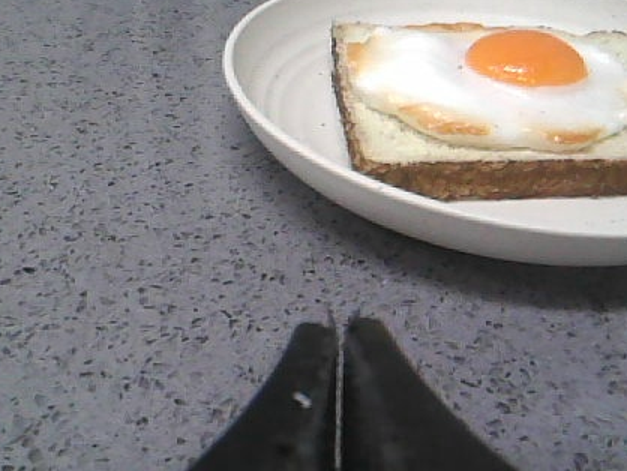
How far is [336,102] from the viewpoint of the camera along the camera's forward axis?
11.16 inches

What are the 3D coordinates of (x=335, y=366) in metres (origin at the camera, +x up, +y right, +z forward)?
(-0.020, 0.003, 0.112)

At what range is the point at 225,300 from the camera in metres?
0.19

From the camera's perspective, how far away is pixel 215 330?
18.5 centimetres

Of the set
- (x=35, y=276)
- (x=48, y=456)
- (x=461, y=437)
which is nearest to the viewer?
(x=461, y=437)

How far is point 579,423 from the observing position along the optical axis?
0.547ft

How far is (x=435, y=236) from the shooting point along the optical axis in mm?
198

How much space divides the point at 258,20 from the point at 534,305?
156mm

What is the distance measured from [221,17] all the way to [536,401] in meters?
0.25

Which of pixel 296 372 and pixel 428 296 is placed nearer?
pixel 296 372

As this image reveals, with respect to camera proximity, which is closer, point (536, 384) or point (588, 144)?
point (536, 384)

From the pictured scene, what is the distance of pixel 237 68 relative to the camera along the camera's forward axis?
0.827 feet

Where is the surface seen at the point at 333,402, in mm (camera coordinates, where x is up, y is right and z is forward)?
(-24, 3, 108)

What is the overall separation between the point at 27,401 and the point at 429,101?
14.7cm

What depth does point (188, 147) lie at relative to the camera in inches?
10.04

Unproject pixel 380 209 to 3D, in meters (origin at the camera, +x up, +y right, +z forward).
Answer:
(0.007, 0.018, 0.198)

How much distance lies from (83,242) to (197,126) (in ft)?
0.24

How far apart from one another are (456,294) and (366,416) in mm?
115

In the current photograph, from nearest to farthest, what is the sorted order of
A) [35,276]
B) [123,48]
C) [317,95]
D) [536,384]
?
1. [536,384]
2. [35,276]
3. [317,95]
4. [123,48]

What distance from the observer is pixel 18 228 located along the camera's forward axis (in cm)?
21.4

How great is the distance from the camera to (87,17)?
34.2 centimetres

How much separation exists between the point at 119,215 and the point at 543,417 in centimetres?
13.1

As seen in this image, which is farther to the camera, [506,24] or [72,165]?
[506,24]
